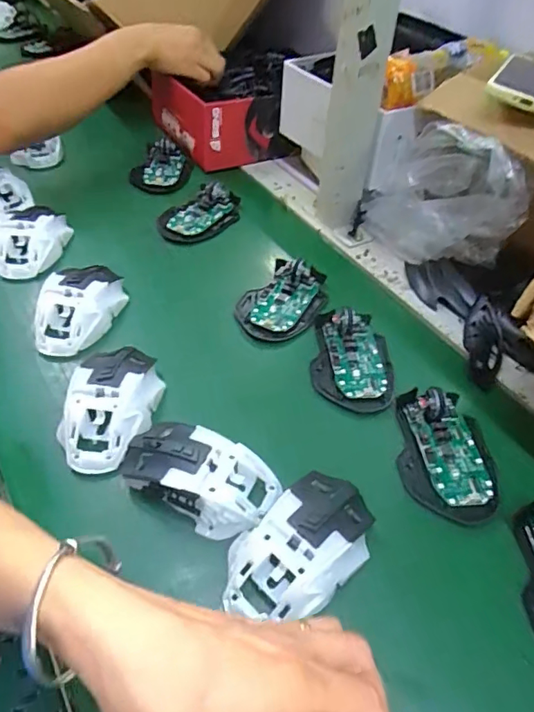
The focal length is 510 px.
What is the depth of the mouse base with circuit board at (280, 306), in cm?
51.9
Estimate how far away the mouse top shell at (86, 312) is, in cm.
49.0
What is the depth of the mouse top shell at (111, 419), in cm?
41.1
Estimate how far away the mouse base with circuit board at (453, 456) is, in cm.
40.0
